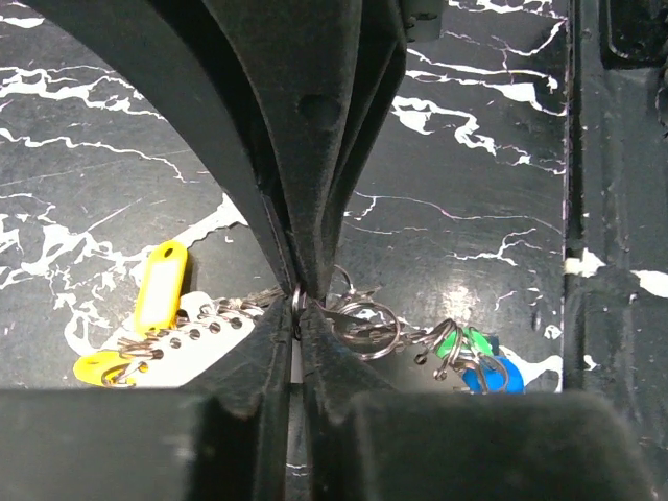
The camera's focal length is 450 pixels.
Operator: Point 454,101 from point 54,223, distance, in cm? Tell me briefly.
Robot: The vector from point 454,101 to point 54,223 has a length of 22.2 cm.
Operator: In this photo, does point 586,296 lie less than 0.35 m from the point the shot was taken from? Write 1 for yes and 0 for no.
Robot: 1
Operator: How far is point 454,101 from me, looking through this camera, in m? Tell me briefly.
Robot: The z-distance from the camera to point 454,101 is 0.253 m.
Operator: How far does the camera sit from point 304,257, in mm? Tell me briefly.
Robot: Point 304,257 is at a depth of 125 mm.
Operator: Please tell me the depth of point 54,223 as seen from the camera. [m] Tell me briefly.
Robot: From the viewpoint of this photo, point 54,223 is 0.219 m away.
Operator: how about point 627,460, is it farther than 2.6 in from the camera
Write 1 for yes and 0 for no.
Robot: 0
